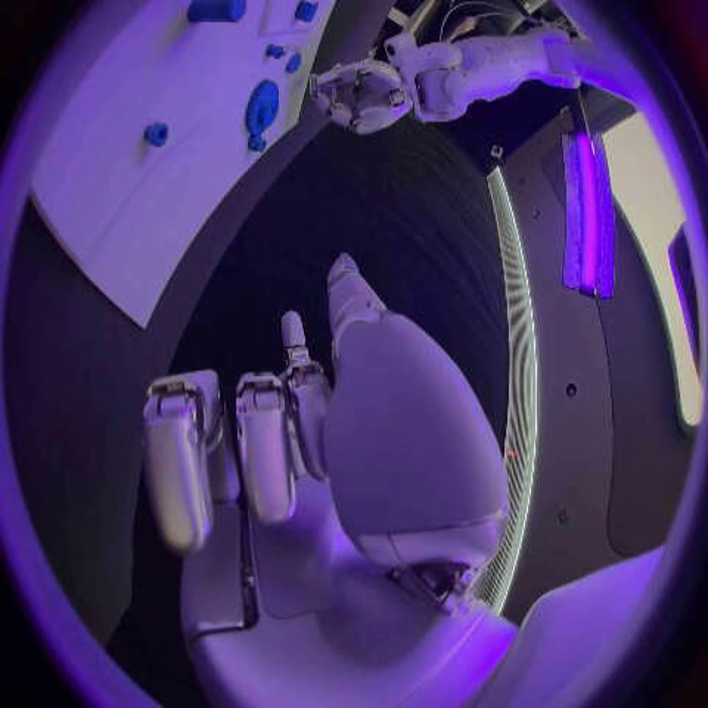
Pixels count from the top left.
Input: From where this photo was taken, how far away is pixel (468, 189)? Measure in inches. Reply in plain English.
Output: The distance between the lens and pixel (468, 189) is 59.6 in.
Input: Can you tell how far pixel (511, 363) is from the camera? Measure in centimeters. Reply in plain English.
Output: Measured from the camera, pixel (511, 363) is 129.2 cm away.
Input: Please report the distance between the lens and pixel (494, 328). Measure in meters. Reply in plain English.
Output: In camera coordinates, pixel (494, 328) has a depth of 1.244 m.
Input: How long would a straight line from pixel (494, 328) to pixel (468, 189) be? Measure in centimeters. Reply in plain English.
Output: The estimated distance from pixel (468, 189) to pixel (494, 328) is 119.6 cm.
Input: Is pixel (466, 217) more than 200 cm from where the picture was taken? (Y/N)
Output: N
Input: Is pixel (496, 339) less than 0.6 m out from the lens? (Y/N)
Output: N
